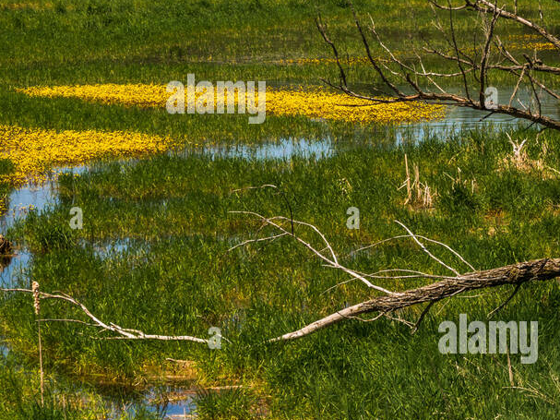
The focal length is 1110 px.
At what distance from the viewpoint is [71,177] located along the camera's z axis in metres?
15.7

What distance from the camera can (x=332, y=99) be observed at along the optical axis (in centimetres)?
2272

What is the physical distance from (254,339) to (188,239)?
12.4 feet

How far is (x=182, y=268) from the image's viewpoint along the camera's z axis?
11808 mm

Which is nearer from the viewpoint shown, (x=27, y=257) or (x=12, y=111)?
(x=27, y=257)

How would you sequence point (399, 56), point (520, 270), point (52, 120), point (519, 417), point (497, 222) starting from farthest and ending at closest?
point (399, 56), point (52, 120), point (497, 222), point (520, 270), point (519, 417)

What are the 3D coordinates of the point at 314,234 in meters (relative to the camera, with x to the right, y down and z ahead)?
(0.40, 0.29, 13.12)

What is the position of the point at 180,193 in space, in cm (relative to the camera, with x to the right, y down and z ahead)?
(-139, -23, 1547)

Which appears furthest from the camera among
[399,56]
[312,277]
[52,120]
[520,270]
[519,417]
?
[399,56]

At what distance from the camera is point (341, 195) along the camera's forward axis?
48.5 feet

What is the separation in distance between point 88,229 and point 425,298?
6116mm

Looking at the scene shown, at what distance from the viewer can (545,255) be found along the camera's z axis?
1213 centimetres

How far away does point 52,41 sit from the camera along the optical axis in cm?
2933

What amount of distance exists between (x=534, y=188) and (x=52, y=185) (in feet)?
22.0

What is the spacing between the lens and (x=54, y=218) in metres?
13.8

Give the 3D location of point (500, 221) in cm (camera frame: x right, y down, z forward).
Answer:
(271, 13, 1388)

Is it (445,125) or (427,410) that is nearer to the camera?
(427,410)

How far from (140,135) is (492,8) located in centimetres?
1217

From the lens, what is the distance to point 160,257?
482 inches

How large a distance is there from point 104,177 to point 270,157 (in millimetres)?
2901

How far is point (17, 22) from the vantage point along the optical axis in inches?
1237

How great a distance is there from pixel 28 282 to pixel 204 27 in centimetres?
2196

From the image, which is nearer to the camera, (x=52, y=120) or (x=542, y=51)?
(x=52, y=120)
